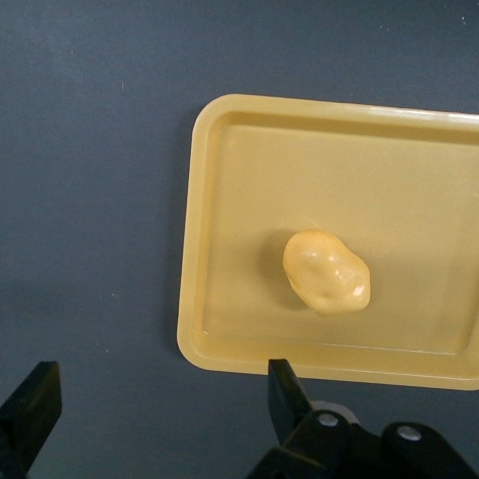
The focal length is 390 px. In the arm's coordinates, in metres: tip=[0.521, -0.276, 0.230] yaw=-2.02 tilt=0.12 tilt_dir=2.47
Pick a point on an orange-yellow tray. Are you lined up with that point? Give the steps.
Orange-yellow tray: at (410, 185)
Where the gripper would land: (184, 261)
Gap right in the image ≈ 0.217 m
Gap up in the image ≈ 0.067 m
Image right, in the arm's axes = (cos(yaw), sin(yaw)) = (cos(-2.02), sin(-2.02)) = (-0.434, -0.901)
Image up, in the arm's axes = (-sin(yaw), cos(yaw)) = (0.901, -0.434)
Move = gap right × image right + gap up × image up = 0.217 × (-0.434, -0.901) + 0.067 × (0.901, -0.434) = (-0.034, -0.225) m
Goal = tip + move = (0.521, -0.276) + (-0.034, -0.225) = (0.487, -0.501) m
Length of the move = √((-0.034)² + (-0.225)²) = 0.228 m
Lined up (within 0.02 m)? 0.228 ≥ 0.02, so no
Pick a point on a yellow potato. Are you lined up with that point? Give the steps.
Yellow potato: at (329, 277)
Where the gripper would land: (184, 261)
Gap right in the image ≈ 0.127 m
Gap up in the image ≈ -0.008 m
Image right, in the arm's axes = (cos(yaw), sin(yaw)) = (cos(-2.02), sin(-2.02)) = (-0.434, -0.901)
Image up, in the arm's axes = (-sin(yaw), cos(yaw)) = (0.901, -0.434)
Move = gap right × image right + gap up × image up = 0.127 × (-0.434, -0.901) + (-0.008) × (0.901, -0.434) = (-0.062, -0.111) m
Goal = tip + move = (0.521, -0.276) + (-0.062, -0.111) = (0.459, -0.387) m
Length of the move = √((-0.062)² + (-0.111)²) = 0.127 m
Lined up (within 0.02 m)? 0.127 ≥ 0.02, so no
